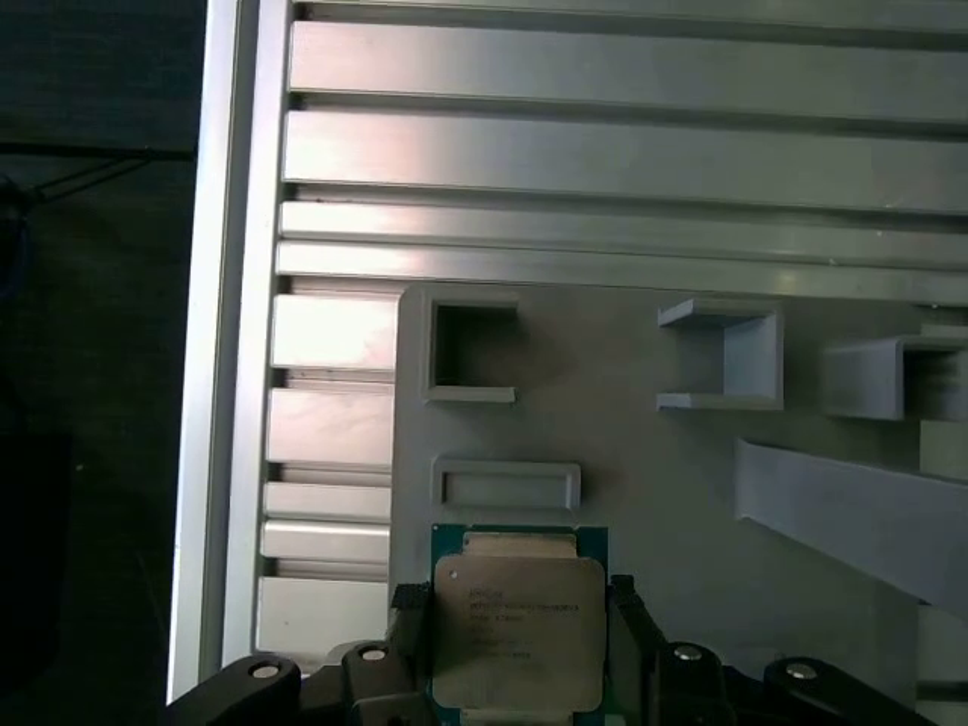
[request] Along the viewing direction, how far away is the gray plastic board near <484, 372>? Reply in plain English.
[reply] Estimated at 247 millimeters.
